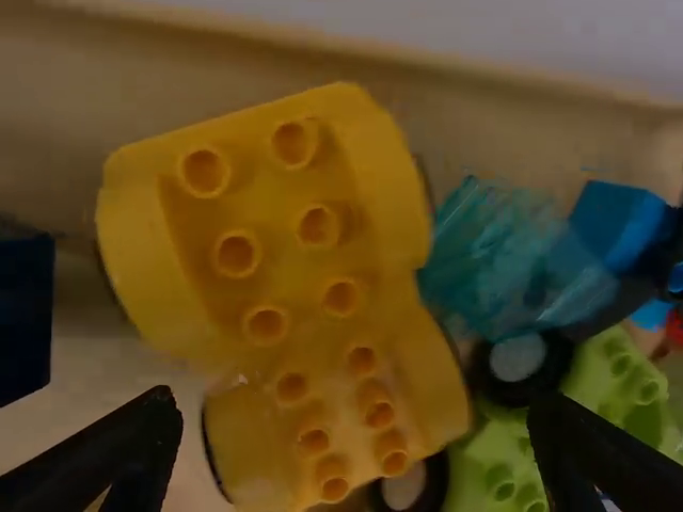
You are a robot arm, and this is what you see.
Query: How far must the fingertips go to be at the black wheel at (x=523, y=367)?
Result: Looks like 4.9 centimeters.
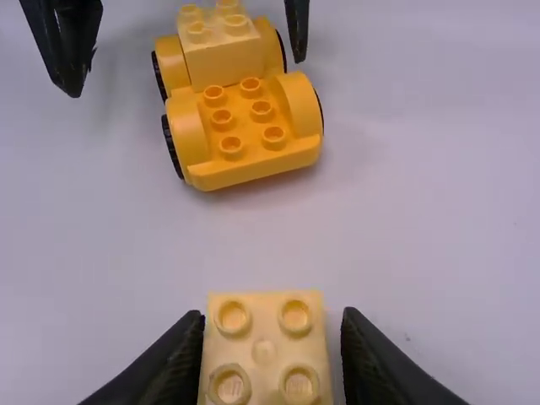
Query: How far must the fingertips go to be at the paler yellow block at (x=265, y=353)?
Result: Looks like 0.9 centimeters.
